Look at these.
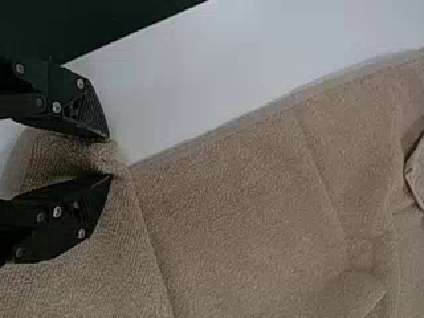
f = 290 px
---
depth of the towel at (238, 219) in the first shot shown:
0.258 metres
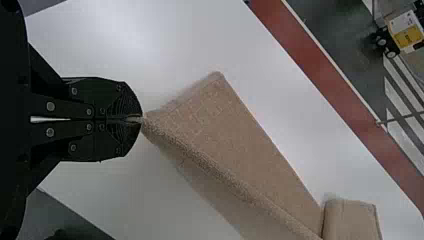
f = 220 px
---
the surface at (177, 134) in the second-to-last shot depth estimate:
0.235 metres
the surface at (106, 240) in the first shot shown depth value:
0.213 metres
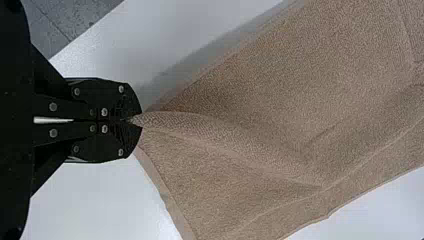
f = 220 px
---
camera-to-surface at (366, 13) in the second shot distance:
5.058 metres
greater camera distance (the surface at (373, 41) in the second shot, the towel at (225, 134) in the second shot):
The surface at (373, 41) in the second shot
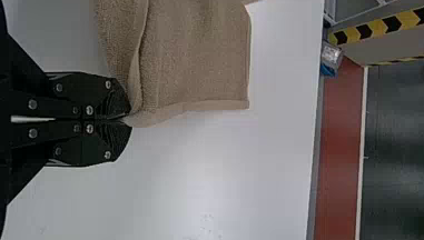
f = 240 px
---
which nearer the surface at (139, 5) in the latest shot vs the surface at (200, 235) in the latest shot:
The surface at (139, 5) in the latest shot
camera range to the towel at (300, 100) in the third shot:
0.260 metres
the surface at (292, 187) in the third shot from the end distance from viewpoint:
0.460 metres
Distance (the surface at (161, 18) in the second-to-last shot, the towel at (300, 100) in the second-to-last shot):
0.179 metres
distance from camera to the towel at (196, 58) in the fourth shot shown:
0.341 metres
